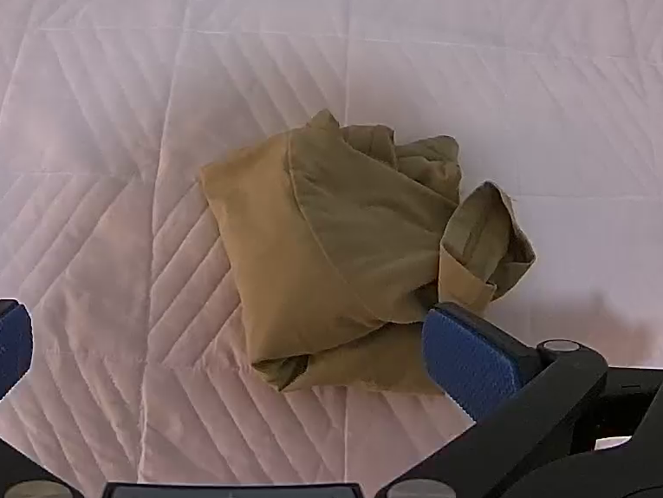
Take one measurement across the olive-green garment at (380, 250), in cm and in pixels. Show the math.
Actual span ≈ 18.1 cm
Opposite edges: (238, 289), (511, 215)
Span in the image = sqrt((511 - 238)^2 + (289 - 215)^2) = 283 px
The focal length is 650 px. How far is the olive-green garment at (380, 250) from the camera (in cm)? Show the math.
Distance from the camera = focal length * actual span / span in the image = 650 * 18.1 / 283 = 41.6 cm
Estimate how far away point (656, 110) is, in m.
0.48
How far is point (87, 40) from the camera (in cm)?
51.3
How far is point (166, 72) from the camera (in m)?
0.50
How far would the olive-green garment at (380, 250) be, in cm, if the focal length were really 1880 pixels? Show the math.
Distance from the camera = focal length * actual span / span in the image = 1880 * 18.1 / 283 = 120.2 cm
